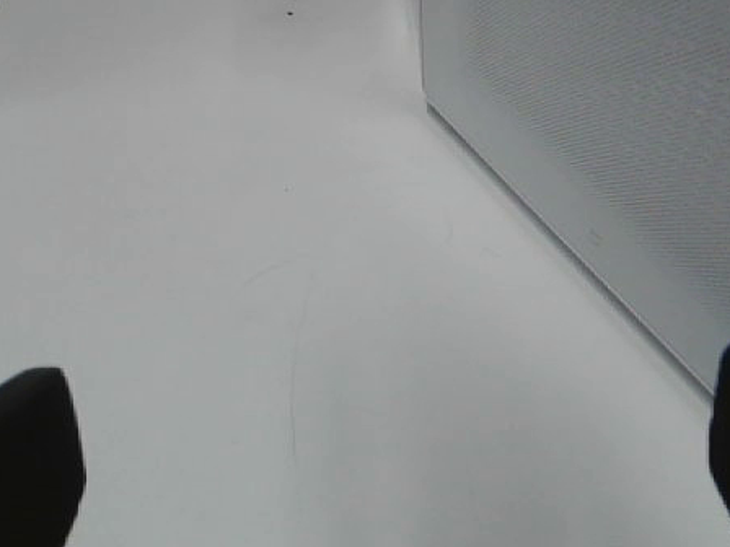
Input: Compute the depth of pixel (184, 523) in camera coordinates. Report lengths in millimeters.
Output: 375 millimeters.
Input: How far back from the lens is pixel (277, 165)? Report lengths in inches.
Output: 20.6 inches.
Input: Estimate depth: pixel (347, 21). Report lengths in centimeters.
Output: 61.8 centimeters.
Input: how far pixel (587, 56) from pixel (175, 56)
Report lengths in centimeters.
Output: 35.6 centimeters.
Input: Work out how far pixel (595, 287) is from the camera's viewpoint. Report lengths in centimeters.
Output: 43.6 centimeters.
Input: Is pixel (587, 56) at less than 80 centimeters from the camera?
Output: Yes.
